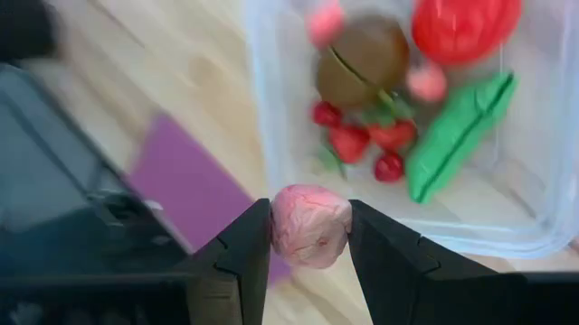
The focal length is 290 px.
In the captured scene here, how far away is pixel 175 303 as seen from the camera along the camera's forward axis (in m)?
0.04

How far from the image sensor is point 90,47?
38.5 centimetres

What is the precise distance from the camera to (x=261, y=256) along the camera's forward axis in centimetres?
7.8

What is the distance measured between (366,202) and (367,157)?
0.132ft

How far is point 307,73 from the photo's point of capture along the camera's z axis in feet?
0.82

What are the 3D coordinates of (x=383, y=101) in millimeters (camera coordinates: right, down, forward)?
(60, -39, 187)

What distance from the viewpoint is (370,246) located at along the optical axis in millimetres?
84

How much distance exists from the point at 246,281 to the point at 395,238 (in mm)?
38

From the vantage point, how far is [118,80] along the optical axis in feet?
1.23

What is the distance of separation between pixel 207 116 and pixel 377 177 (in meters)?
0.19

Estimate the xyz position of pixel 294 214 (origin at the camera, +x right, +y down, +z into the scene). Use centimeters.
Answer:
(0.2, 1.7, 9.6)

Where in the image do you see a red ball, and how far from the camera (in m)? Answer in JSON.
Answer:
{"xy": [461, 26], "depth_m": 0.153}

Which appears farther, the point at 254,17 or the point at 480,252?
the point at 254,17

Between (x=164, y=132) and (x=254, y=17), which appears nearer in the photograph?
(x=254, y=17)

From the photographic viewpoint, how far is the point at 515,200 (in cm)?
20.3

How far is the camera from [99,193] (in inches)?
17.17

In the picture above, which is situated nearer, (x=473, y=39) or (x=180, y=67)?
(x=473, y=39)

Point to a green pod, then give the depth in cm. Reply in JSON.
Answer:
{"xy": [457, 135], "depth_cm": 17.7}

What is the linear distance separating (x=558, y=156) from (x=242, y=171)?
10.07 inches
